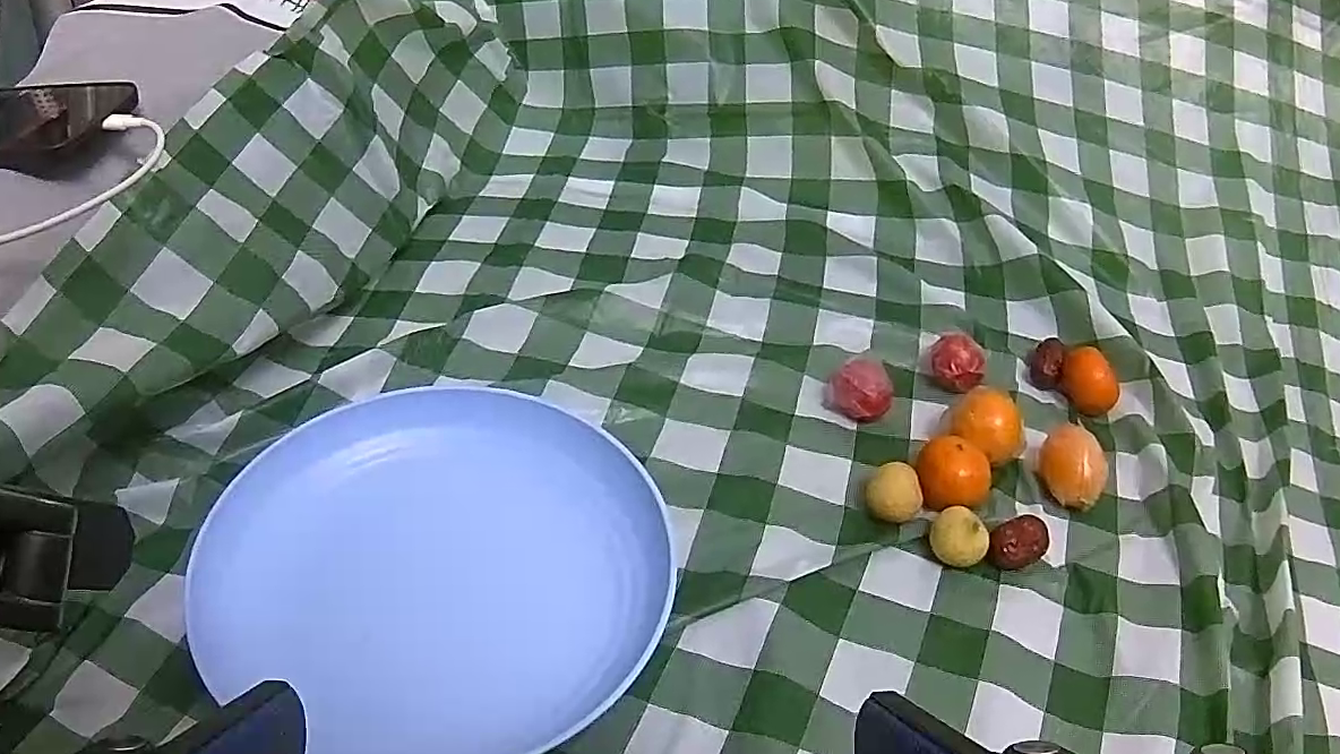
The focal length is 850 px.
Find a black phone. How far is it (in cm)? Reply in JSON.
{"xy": [32, 127], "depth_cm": 33.1}
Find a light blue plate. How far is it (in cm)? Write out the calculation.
Pixel: (453, 566)
Endpoints: (186, 619), (671, 552)
Apparent size = √((671 − 186)² + (619 − 552)²) = 490 px
Real size ≈ 19.5 cm
Distance = focal length × real size / apparent size = 850 × 19.5 / 490 = 33.8 cm
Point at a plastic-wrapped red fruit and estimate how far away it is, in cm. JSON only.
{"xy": [861, 383], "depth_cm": 41.0}
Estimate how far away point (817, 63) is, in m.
0.52
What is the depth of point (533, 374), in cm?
43.9
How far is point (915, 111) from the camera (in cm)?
51.2
